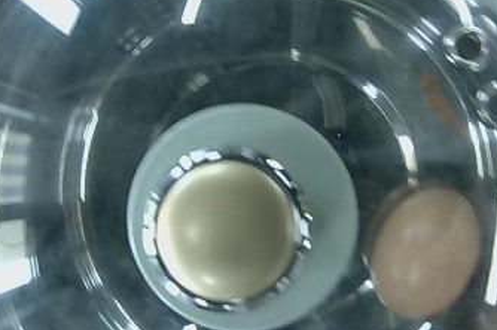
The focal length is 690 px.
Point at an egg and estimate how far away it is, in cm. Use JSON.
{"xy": [427, 246], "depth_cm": 29.2}
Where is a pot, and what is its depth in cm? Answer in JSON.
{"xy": [265, 131], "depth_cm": 21.2}
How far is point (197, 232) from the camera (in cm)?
18.7
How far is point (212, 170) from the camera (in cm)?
19.0
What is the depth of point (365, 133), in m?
0.317
